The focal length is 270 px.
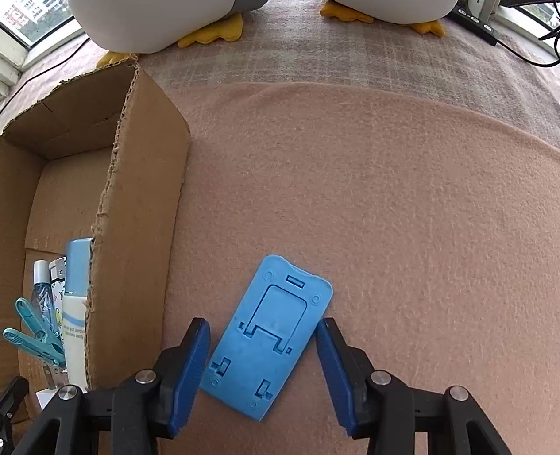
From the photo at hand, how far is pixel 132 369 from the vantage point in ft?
0.30

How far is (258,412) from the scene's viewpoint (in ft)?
0.36

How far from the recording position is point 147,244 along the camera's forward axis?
11.0cm

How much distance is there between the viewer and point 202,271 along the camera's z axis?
0.446 ft

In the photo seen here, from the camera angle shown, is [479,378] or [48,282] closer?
[479,378]

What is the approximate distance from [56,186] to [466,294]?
28.8 centimetres

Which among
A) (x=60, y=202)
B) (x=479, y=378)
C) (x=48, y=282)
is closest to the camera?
(x=479, y=378)

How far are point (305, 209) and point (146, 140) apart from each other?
82 mm

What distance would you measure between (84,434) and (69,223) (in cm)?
15.4

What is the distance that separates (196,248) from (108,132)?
10.1 cm

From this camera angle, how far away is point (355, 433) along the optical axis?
5.9 cm

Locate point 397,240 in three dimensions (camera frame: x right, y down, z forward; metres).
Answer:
(0.058, 0.005, 0.128)

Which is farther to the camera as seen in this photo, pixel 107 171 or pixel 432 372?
pixel 107 171

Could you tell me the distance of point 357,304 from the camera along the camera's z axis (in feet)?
0.40

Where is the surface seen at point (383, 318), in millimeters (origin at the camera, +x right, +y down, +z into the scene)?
(50, 43, 120)

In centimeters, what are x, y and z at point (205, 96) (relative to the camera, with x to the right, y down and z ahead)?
(-4.8, -8.9, 16.4)

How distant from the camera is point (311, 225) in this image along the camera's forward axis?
135mm

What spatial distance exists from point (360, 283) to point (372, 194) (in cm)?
4.6

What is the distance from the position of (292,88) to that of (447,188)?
10.8cm

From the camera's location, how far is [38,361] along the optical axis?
0.13m

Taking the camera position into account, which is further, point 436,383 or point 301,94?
point 301,94

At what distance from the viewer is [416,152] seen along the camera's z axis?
13.7 centimetres

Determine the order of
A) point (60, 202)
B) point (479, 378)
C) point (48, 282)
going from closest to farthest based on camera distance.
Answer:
point (479, 378) → point (48, 282) → point (60, 202)
